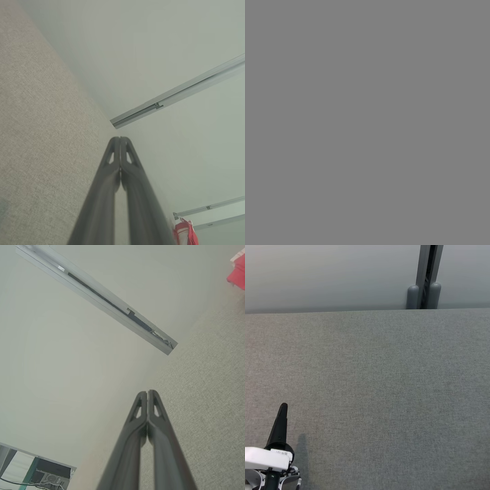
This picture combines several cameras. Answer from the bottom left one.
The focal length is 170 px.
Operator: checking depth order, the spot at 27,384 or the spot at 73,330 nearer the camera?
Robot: The spot at 73,330
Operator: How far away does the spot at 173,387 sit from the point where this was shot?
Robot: 0.320 m
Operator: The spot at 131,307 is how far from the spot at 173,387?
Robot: 0.448 m
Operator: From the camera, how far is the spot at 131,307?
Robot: 0.672 m
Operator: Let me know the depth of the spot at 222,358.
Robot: 0.237 m
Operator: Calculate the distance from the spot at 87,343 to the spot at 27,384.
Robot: 0.365 m
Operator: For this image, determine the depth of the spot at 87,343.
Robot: 0.743 m
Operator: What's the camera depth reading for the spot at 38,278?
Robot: 0.657 m
